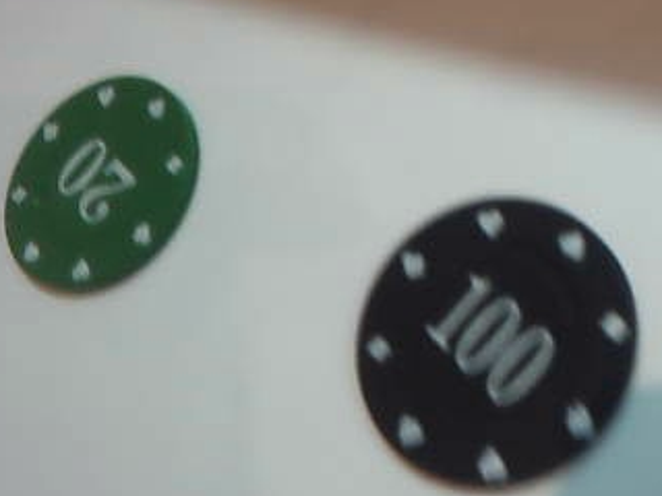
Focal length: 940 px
The spot at pixel column 483, row 240 is at a depth of 0.128m.
Weighing the spot at pixel column 261, row 238 against the spot at pixel column 561, row 215 for camera distance, the nearer is the spot at pixel column 561, row 215.
Between the spot at pixel column 536, row 65 and the spot at pixel column 483, row 240, the distance is 0.028m.
From where the picture was taken, the spot at pixel column 536, row 65 is about 0.134m away.
Relative to the camera, the spot at pixel column 36, row 474 sits at a depth of 0.153m.
